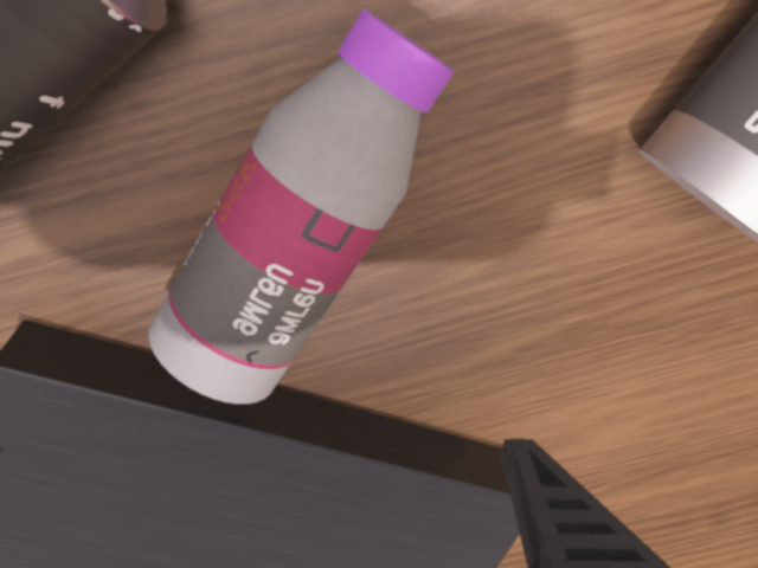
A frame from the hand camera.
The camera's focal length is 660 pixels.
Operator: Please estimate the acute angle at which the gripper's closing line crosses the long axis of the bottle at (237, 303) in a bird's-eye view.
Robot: 59 degrees
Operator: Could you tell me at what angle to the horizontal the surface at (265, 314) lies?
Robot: 5 degrees
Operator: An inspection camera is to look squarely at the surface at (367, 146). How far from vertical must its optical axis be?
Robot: 24 degrees
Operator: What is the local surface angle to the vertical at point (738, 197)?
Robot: 58 degrees
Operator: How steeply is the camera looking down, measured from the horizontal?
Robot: 62 degrees
